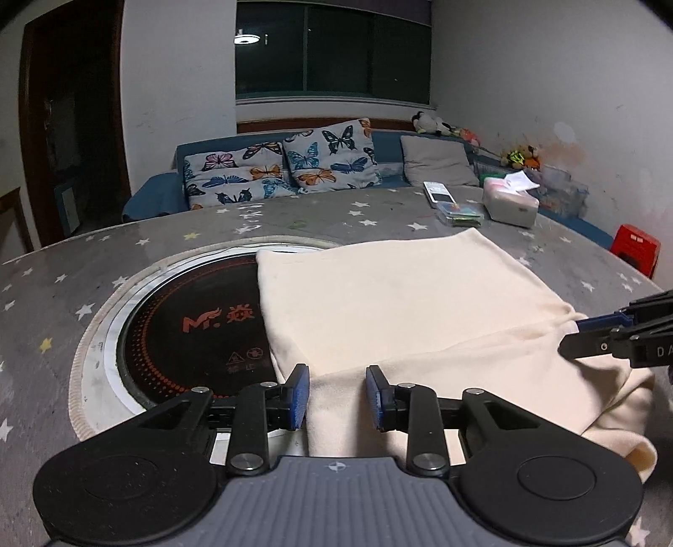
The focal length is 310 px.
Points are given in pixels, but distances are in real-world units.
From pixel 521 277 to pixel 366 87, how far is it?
300.4 centimetres

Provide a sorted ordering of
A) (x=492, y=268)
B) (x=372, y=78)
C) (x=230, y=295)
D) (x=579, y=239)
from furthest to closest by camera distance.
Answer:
(x=372, y=78) > (x=579, y=239) > (x=492, y=268) > (x=230, y=295)

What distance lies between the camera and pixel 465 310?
251 millimetres

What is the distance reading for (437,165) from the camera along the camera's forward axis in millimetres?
2113

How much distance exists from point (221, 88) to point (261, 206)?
5.655ft

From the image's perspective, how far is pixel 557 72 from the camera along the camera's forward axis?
1393 millimetres

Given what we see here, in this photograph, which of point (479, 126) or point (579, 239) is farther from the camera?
point (479, 126)

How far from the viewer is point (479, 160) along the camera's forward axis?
7.362 ft

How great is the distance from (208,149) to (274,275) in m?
1.76

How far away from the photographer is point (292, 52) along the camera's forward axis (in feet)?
6.96

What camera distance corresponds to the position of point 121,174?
1.57m

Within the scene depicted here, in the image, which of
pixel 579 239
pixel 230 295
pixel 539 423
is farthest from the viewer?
pixel 579 239

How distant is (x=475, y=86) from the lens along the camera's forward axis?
2175 millimetres

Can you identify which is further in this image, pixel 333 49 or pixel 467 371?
pixel 333 49

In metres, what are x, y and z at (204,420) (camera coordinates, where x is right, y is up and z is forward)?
(-0.038, -0.035, 0.077)

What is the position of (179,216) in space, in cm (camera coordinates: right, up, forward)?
(-27.0, 13.3, 47.0)

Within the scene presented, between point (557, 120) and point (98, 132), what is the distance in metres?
4.18

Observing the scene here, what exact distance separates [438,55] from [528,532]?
3.62m

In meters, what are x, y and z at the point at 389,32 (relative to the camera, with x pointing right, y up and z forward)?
(0.507, 2.613, 2.250)

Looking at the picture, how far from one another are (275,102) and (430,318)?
2.50 meters

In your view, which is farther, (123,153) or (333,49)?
(333,49)

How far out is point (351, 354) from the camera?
0.21 meters

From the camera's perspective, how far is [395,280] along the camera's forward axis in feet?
0.96
